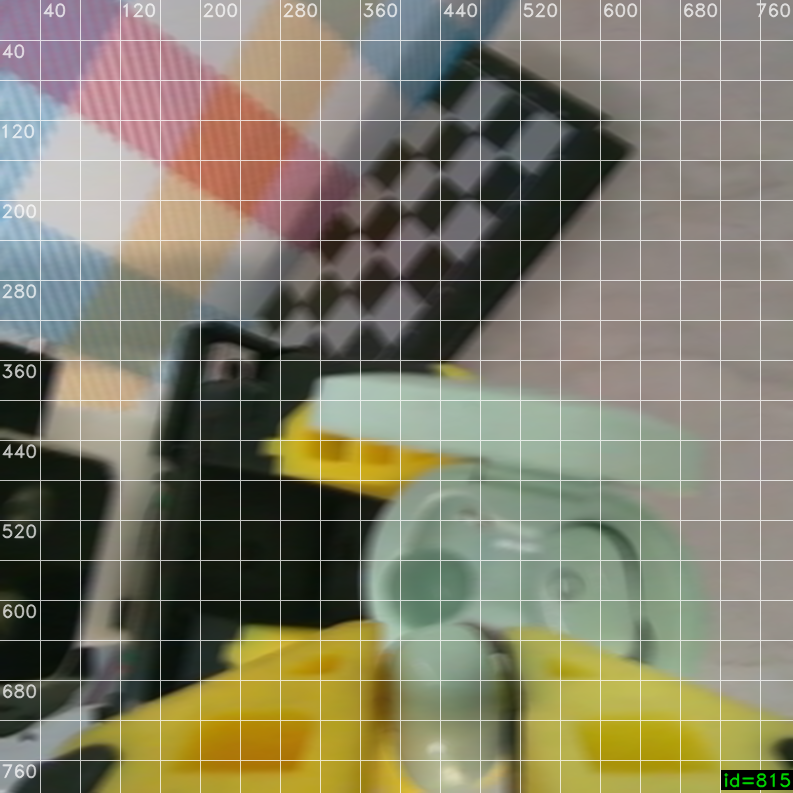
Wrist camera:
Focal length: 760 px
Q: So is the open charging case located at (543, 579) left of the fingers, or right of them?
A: Right
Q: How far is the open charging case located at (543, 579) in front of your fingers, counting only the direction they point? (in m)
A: 0.022 meters
